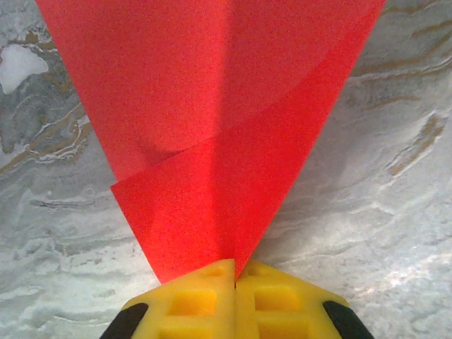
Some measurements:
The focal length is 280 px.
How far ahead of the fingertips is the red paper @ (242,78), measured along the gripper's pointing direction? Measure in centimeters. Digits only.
2.9
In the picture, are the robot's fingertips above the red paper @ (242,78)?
no
